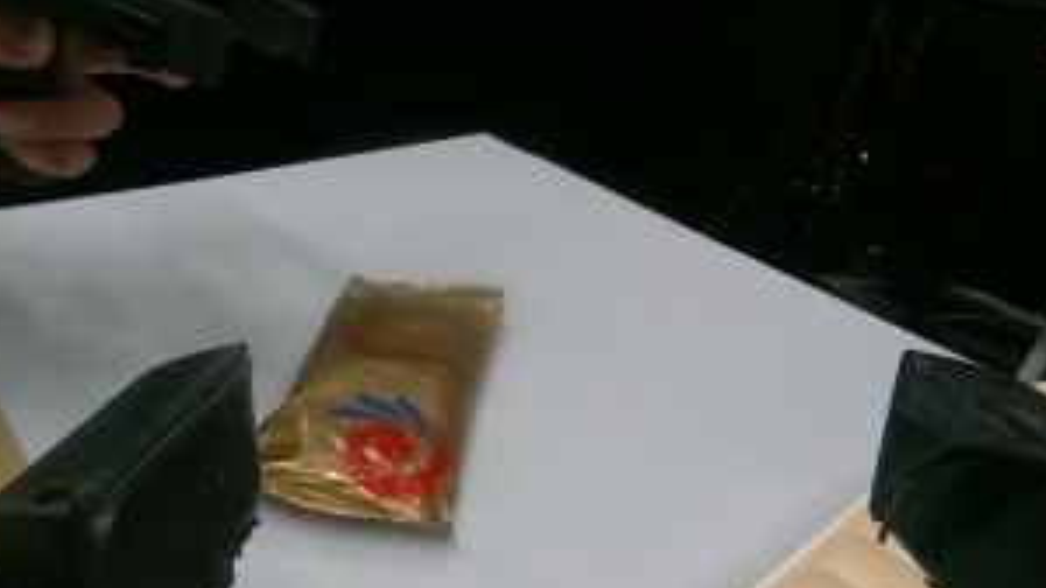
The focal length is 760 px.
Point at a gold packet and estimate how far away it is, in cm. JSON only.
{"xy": [362, 432], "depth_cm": 33.1}
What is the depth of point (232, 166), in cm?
89.5
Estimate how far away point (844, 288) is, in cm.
193.9
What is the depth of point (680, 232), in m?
0.62
